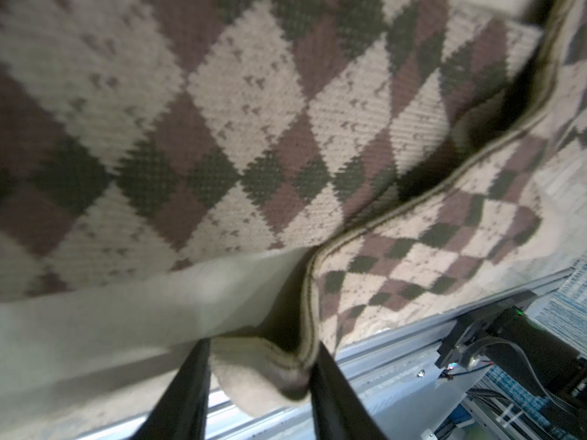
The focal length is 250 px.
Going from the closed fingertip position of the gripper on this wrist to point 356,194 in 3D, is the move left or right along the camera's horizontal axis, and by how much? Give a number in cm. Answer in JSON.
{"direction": "right", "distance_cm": 3.0}

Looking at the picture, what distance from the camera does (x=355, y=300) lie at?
11.3 cm

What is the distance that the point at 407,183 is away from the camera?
8.8cm

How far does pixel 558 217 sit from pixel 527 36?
12.9 cm

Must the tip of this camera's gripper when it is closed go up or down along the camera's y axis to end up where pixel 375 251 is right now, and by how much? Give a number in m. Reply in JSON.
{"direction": "up", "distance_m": 0.037}

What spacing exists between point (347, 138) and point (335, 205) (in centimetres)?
1.9

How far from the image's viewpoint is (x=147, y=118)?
0.042 meters

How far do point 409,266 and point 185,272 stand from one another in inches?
3.79

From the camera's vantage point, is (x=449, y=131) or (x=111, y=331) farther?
(x=449, y=131)

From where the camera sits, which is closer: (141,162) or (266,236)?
(141,162)

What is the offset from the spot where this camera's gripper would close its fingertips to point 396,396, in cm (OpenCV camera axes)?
(11.8, 12.7, 18.4)

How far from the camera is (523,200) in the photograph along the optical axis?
125mm

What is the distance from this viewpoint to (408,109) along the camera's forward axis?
0.233ft

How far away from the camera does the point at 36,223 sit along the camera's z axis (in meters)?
0.041

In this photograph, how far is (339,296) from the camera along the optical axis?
0.104 metres

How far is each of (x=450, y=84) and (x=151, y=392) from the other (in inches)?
5.15

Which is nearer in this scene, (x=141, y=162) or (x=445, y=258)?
(x=141, y=162)

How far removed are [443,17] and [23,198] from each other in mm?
98

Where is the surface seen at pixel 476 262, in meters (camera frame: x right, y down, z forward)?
(0.098, 0.021, 0.147)

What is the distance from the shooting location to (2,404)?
0.184ft

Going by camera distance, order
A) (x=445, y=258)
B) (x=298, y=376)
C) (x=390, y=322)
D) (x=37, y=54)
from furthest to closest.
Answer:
(x=390, y=322) → (x=445, y=258) → (x=298, y=376) → (x=37, y=54)

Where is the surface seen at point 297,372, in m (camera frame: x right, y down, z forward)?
(0.001, 0.045, 0.080)

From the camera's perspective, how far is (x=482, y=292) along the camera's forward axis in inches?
9.46

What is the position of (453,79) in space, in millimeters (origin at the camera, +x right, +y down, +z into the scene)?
(44, -37, 74)

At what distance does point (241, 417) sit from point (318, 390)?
0.070 m

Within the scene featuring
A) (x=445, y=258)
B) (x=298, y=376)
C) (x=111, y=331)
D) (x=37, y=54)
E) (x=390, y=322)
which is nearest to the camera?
(x=37, y=54)

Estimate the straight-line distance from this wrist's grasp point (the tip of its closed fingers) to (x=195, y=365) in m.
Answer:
0.029
